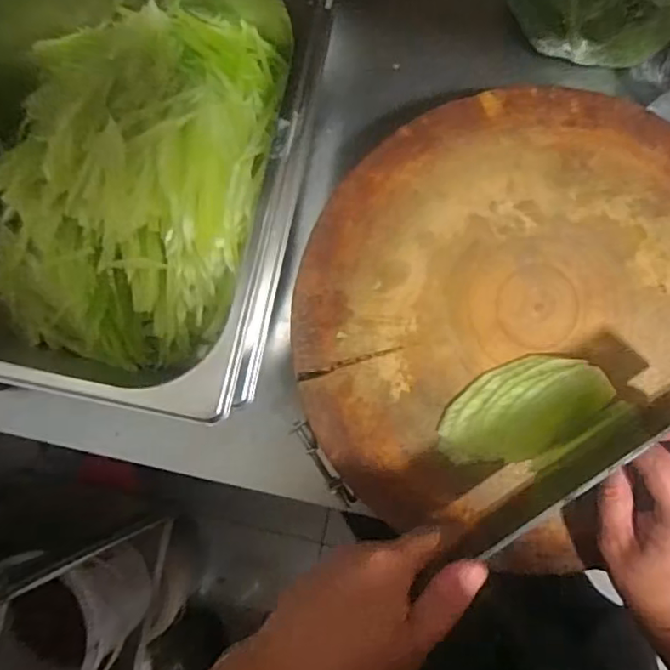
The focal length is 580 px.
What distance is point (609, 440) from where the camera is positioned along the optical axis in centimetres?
37.8

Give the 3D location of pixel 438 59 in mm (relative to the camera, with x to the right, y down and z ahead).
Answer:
(103, -266, 551)

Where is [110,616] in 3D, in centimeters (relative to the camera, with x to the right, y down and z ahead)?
(-30.8, 39.9, 86.7)

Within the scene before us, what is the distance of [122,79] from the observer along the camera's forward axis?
0.439m

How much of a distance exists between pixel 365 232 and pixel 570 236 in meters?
0.162

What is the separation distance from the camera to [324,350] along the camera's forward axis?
0.469 metres

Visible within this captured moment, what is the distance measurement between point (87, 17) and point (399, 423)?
430 mm

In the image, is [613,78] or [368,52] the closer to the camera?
[613,78]

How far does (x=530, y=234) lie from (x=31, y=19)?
423mm

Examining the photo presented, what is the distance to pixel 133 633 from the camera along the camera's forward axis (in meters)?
0.942

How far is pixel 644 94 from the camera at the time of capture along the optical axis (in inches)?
19.49

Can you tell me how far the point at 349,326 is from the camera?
46.6 cm

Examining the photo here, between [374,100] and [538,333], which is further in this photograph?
[374,100]

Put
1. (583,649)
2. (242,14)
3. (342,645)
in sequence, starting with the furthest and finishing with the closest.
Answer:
(242,14), (583,649), (342,645)

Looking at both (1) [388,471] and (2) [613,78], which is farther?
(2) [613,78]

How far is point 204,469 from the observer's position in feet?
1.784

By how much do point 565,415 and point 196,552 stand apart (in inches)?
41.03

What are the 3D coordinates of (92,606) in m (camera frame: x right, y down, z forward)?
(-0.320, 0.367, 0.832)

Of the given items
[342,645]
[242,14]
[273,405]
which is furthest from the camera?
[273,405]

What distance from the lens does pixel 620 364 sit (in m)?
0.422

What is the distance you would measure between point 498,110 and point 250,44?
0.201 metres

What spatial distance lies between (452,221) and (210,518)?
3.336 ft

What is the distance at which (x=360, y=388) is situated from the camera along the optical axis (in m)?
0.460
